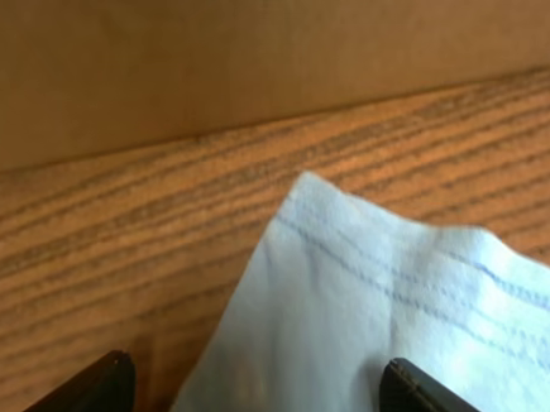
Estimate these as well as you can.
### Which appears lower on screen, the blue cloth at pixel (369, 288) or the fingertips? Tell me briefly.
The fingertips are lower in the 2D image.

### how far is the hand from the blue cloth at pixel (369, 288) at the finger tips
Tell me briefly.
My estimate: 4.2 centimetres.

